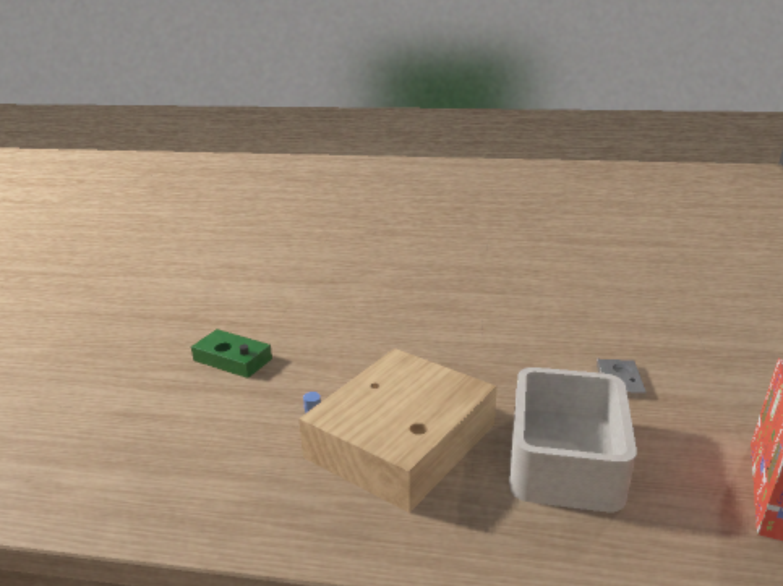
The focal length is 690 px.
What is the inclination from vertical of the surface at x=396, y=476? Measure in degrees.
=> 1°
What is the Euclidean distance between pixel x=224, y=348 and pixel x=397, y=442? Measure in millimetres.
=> 291 millimeters
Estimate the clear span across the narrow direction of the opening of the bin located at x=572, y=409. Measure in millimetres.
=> 81 millimeters
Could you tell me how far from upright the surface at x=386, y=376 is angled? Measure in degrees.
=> 89°
